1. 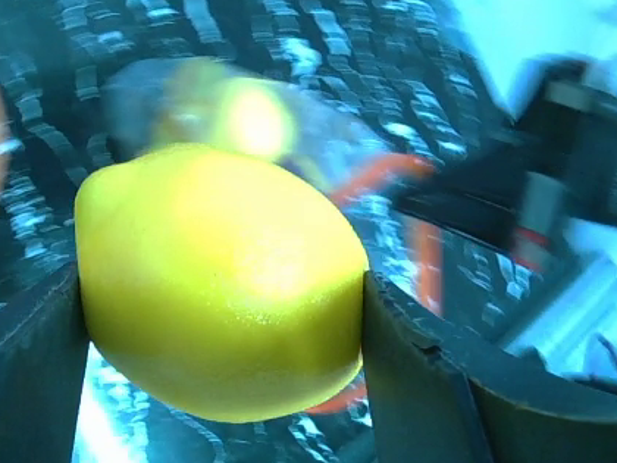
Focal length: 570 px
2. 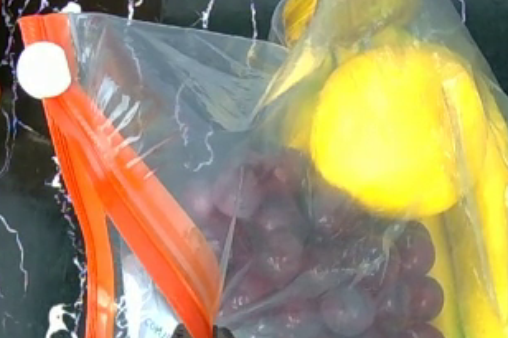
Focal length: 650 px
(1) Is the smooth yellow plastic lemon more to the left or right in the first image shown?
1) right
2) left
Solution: 2
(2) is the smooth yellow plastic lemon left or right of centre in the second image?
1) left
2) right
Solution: 2
